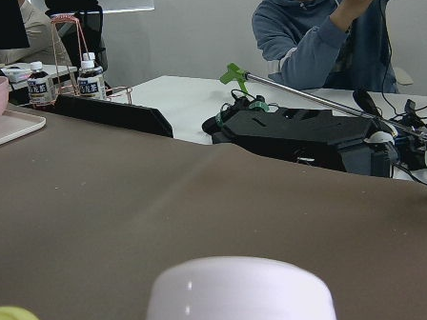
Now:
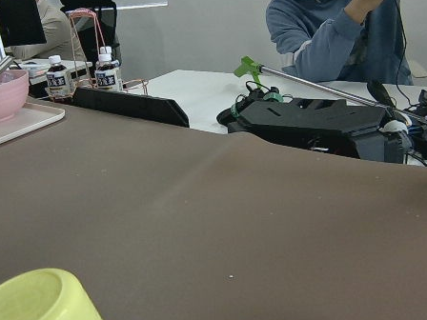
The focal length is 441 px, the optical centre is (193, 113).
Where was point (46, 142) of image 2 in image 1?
[25, 152]
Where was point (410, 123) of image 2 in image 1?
[396, 133]
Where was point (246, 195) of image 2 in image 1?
[230, 211]
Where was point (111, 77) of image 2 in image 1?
[94, 84]
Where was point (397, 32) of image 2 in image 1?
[383, 40]
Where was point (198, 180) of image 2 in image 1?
[181, 194]
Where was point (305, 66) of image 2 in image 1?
[291, 73]
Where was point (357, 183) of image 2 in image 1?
[344, 198]
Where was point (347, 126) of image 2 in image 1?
[333, 137]
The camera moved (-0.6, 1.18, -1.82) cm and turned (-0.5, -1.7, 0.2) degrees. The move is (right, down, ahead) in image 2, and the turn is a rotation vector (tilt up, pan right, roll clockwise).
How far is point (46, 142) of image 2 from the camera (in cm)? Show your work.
In image 1: (25, 152)
Lens distortion: small
With the camera's turn undone = (25, 152) rotated by (0.5, 1.7, -0.2) degrees = (40, 148)
Shift in x = 40 - 46 = -6 px, too small to triangulate
Depth by eye ≈ 87.7 cm
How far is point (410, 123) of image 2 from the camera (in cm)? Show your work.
In image 1: (396, 133)
Lens distortion: small
With the camera's turn undone = (396, 133) rotated by (0.5, 1.7, -0.2) degrees = (412, 129)
Shift in y = 129 - 123 = 6 px, too small to triangulate
Depth by eye ≈ 81.8 cm
